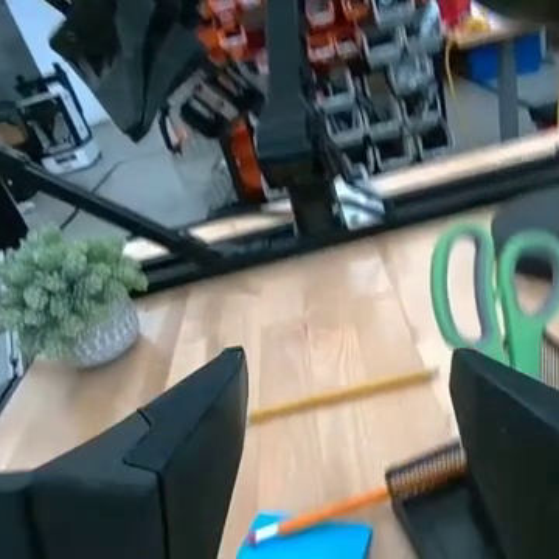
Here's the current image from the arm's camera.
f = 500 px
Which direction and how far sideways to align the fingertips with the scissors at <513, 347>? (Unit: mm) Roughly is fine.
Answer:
100 mm to the right
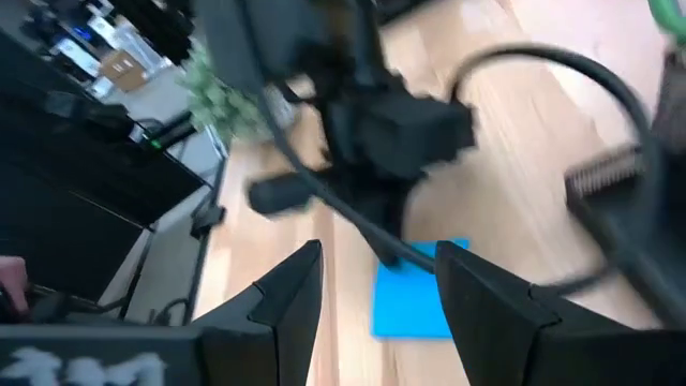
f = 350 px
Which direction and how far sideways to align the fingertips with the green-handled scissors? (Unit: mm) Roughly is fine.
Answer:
183 mm to the right
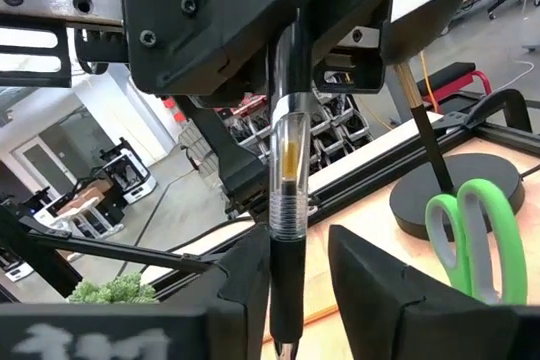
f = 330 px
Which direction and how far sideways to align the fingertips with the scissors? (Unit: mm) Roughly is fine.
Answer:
104 mm to the right
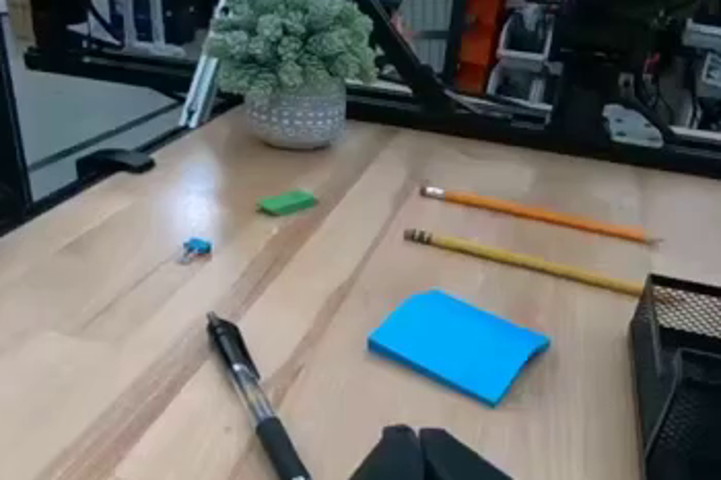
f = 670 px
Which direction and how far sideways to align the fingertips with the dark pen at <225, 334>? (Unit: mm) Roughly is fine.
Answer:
75 mm to the left
